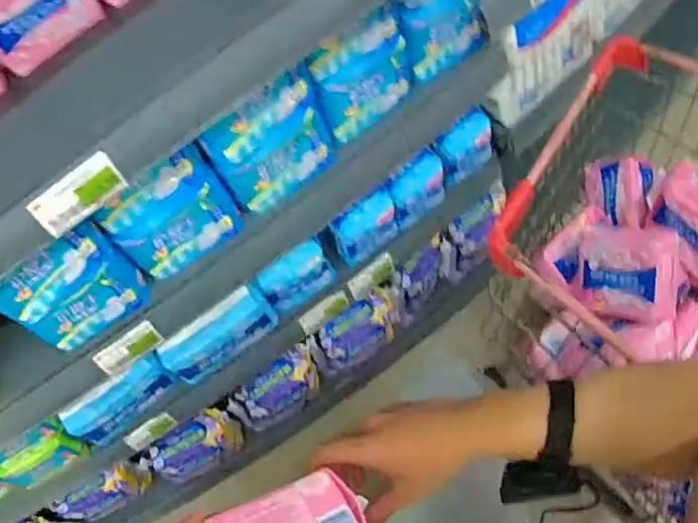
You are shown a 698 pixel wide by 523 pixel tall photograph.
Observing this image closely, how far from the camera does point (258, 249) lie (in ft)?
2.492

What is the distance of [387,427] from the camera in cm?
49.0

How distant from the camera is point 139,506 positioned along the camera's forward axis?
101.5 cm

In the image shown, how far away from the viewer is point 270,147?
2.093ft

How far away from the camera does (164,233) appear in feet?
2.103

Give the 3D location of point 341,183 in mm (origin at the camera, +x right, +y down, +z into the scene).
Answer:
(-8, -96, 783)

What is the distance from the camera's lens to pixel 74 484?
893 millimetres

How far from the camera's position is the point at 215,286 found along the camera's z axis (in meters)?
0.753

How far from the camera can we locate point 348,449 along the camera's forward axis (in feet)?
1.611

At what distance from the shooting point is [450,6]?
0.702 meters

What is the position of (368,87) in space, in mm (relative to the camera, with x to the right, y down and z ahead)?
(31, -193, 693)
